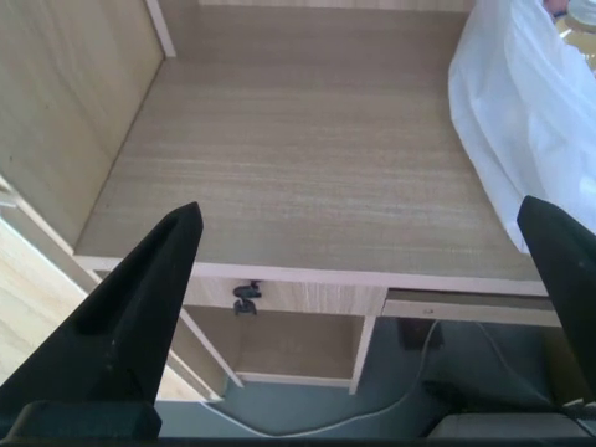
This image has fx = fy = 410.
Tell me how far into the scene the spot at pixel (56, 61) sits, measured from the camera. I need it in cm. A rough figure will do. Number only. 36
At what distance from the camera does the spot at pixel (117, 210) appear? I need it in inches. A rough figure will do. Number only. 16
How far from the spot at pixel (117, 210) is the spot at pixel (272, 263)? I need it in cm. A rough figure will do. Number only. 17
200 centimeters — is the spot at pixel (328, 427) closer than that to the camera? yes
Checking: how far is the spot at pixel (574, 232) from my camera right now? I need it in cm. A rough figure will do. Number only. 10
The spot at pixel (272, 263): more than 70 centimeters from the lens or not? no
